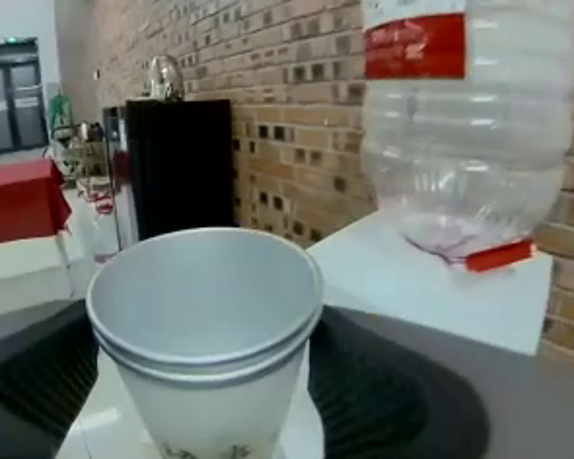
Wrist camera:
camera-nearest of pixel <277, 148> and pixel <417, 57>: Pixel <417, 57>.
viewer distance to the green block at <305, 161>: Not found.
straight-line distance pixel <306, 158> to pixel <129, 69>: 65.6 inches.
